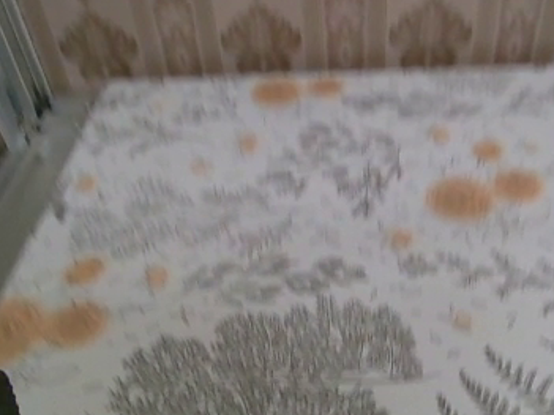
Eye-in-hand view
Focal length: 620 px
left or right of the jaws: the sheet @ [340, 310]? Right.
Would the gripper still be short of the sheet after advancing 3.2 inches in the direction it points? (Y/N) Y.
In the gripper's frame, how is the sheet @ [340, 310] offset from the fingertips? Right by 0.7 inches / down by 5.7 inches / forward by 7.9 inches.
